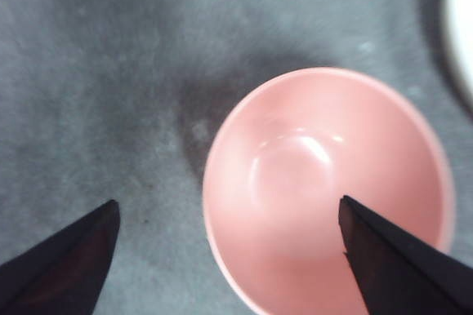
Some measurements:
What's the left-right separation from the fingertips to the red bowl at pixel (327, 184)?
right by 5.6 centimeters
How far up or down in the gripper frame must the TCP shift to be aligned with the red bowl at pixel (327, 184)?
down by 4.3 centimeters
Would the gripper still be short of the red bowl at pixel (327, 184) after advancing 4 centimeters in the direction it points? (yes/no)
yes
